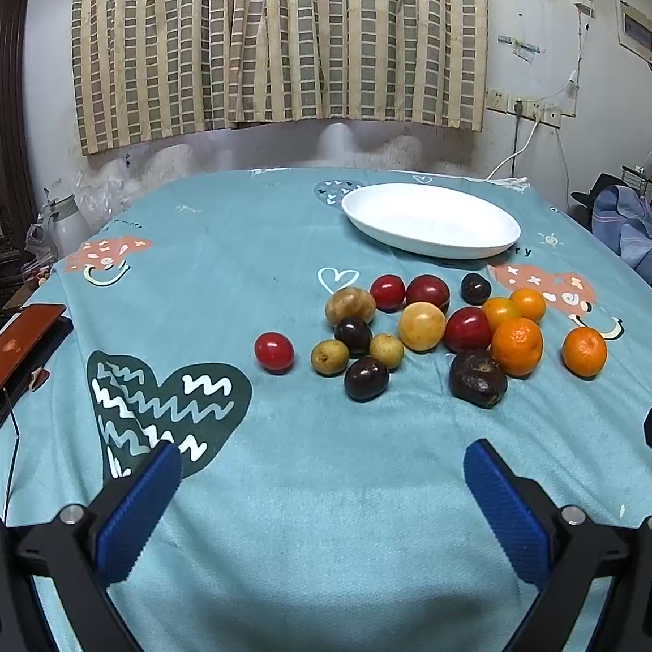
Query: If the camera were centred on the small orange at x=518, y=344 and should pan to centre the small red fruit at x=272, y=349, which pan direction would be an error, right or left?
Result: right
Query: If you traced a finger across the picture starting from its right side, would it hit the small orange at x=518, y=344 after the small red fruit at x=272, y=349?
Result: no
